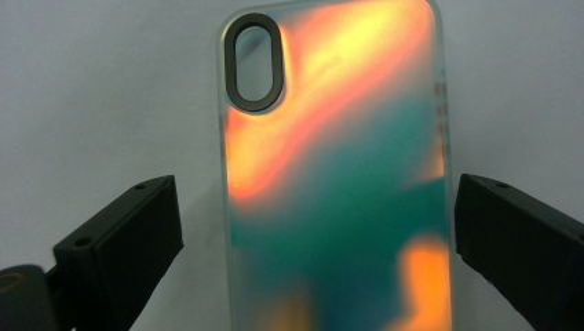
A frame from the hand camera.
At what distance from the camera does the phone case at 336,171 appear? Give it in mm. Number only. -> 105
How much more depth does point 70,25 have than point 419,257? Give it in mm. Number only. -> 24
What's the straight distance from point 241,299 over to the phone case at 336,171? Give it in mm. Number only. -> 58
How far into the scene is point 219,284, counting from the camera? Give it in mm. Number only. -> 112
